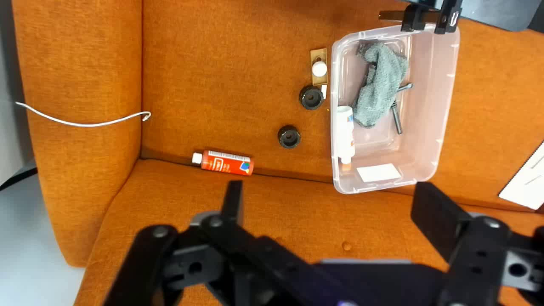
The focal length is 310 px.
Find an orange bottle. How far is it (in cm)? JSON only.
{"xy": [219, 162], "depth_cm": 87.6}
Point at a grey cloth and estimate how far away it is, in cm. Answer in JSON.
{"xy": [388, 67], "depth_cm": 74.6}
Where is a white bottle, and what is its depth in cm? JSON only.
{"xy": [344, 111], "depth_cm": 79.4}
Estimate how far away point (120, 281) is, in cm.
8.6
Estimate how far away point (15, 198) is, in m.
0.930
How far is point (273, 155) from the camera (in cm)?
90.5
